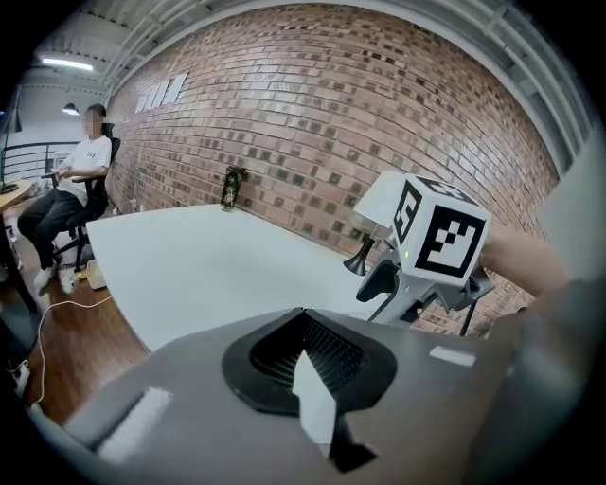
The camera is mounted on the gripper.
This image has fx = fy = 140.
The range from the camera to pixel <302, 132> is 54 cm.
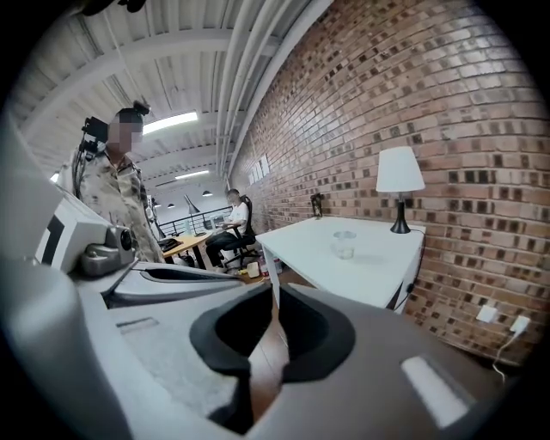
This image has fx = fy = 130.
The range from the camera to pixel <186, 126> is 199 cm.
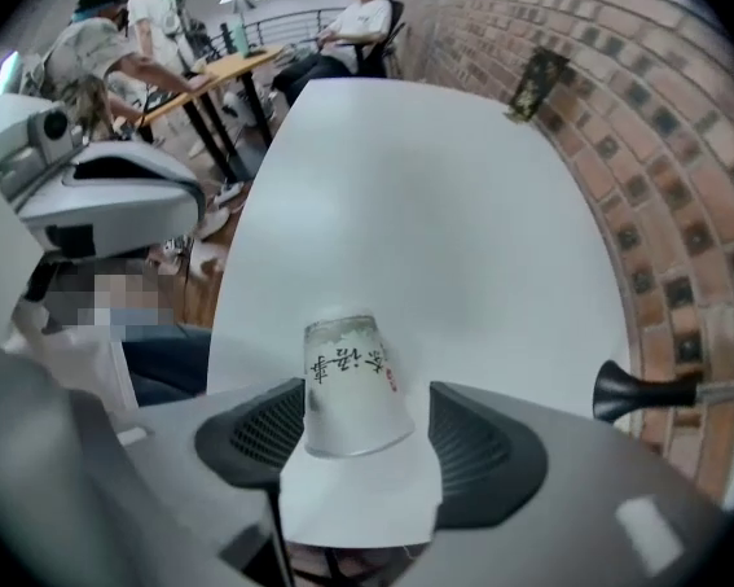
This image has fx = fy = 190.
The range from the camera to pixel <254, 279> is 19 cm.
